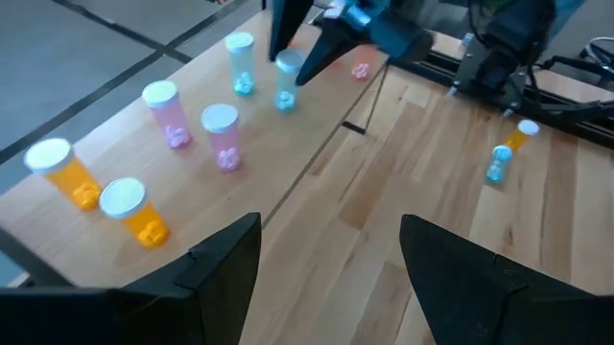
the pink bottle at (160, 92) from gripper fingertips: 8.3 inches
the orange bottle at (127, 206) left/right of gripper: left
the orange bottle at (127, 206) distance from viewpoint: 7.5 inches
